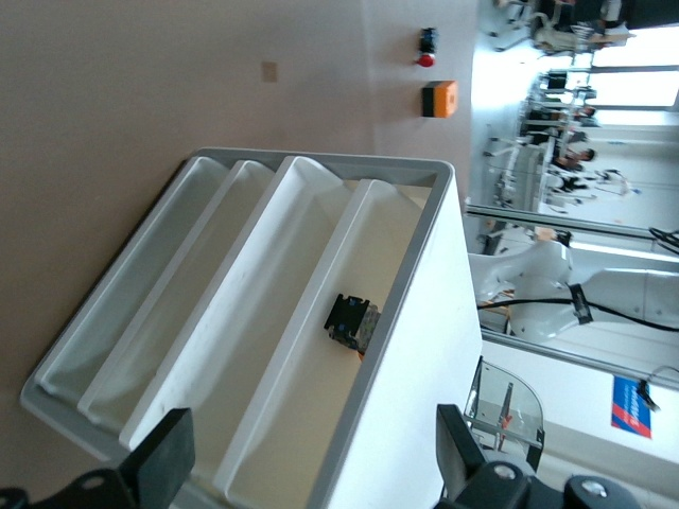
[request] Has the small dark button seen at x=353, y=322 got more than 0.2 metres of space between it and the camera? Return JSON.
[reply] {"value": true}
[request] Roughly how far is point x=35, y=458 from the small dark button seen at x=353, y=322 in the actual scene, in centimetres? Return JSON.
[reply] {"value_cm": 31}
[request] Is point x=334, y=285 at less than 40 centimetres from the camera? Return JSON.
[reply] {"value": true}
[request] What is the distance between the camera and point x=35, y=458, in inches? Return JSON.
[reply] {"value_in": 14}
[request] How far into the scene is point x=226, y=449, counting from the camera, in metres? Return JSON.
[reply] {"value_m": 0.27}
